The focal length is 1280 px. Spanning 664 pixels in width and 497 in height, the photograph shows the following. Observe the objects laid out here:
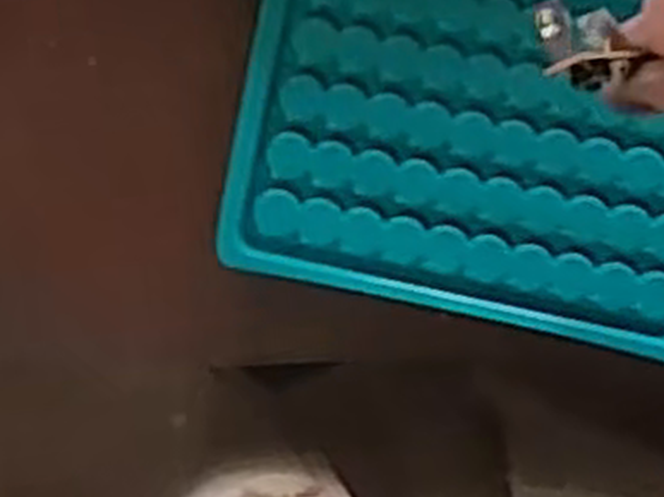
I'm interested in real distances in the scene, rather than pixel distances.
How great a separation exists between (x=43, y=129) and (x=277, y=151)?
0.065 metres

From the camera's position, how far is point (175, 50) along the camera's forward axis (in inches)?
13.57

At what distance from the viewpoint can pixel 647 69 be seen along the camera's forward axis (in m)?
0.262

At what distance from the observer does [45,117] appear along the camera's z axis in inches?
13.65

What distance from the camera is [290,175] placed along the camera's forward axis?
0.343 meters

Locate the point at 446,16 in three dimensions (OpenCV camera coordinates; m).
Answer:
(0.031, -0.062, 0.343)

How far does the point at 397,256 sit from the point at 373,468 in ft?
0.329

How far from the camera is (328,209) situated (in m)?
0.345

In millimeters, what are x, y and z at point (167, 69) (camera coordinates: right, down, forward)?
(-45, -49, 345)

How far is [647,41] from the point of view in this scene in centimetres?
25.7

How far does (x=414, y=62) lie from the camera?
0.344 metres

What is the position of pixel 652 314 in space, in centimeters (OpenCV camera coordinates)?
(8.6, 1.8, 34.8)

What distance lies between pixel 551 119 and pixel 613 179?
2.3 cm

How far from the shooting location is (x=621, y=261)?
348 mm

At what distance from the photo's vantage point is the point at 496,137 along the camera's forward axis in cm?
34.5

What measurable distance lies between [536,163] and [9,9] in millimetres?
149
